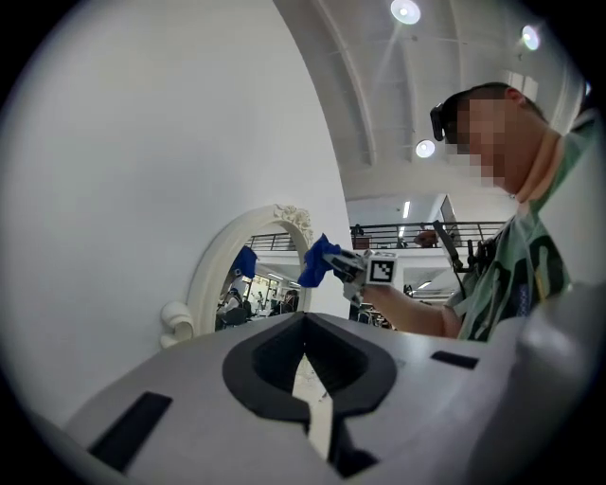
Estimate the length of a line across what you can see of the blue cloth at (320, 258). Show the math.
True size ~ 13.4 cm
Edge pixels: (299, 284), (332, 244)
Size in the image = sqrt((332 - 299)**2 + (284 - 244)**2) = 52 px
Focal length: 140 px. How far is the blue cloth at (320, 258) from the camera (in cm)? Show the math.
Distance from the camera = focal length * true size / size in the image = 140 * 13.4 / 52 = 36.1 cm
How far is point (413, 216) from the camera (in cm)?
452.4
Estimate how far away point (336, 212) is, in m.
1.26
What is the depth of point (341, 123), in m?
3.36
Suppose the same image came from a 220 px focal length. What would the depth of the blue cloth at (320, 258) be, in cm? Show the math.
Distance from the camera = focal length * true size / size in the image = 220 * 13.4 / 52 = 56.7 cm
